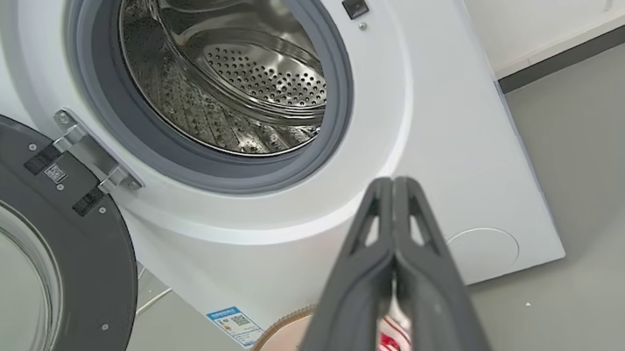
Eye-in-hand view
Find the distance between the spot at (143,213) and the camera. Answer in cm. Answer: 69.2 cm.
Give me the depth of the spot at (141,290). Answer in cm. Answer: 142.5 cm.
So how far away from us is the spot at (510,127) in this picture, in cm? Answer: 48.2 cm.
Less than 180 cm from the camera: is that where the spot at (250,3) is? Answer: Yes.
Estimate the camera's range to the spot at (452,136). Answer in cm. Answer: 50.2 cm.
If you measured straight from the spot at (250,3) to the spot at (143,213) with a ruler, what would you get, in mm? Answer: 447 mm.
